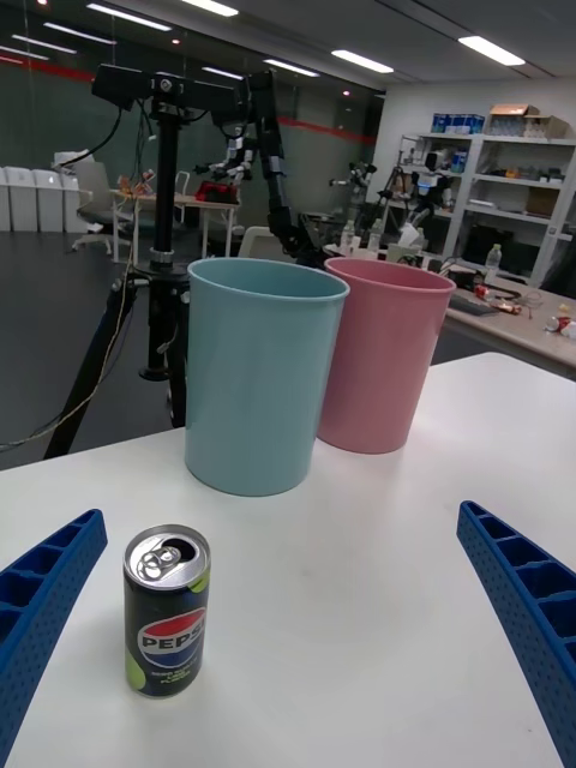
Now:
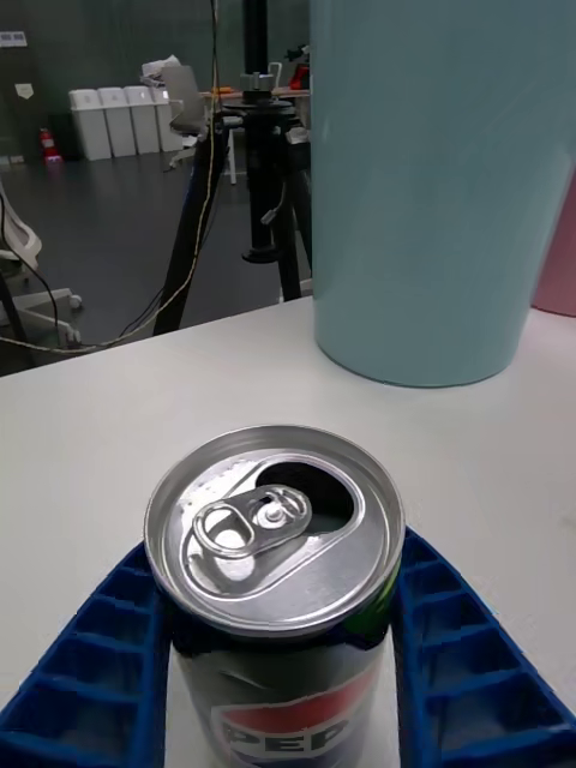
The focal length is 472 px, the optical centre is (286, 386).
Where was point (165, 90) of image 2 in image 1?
[74, 178]
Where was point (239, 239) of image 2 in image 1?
[136, 328]
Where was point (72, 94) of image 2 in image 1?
out of view
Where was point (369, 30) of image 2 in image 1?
[215, 323]
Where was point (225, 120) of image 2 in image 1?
[135, 281]
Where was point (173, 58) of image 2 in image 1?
[87, 152]
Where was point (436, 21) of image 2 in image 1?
[245, 329]
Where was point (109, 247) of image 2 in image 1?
[0, 324]
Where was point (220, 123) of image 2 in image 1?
[131, 281]
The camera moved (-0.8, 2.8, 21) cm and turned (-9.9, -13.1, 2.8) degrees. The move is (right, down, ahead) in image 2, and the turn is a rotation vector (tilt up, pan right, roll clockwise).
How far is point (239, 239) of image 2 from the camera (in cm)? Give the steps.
Match in image 1: (136, 328)
Lens distortion: small
Corrected for the turn = (136, 328) rotated by (9.9, 13.1, -2.8) degrees = (241, 252)
Disparity in y = 252 - 239 = 13 px
Pixels from centre = 252 - 386 = -134 px
Depth = (focal length * move down - pixels from centre * move ahead) / disparity = (472 * 2.8 - (-134) * 21) / 13 = (1321.6 - (-2814)) / 13 = 4135.6 / 13 = 318.1 cm
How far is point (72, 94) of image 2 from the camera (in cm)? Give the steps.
Match in image 1: out of view, so can't triangulate
Estimated depth: about 515.8 cm
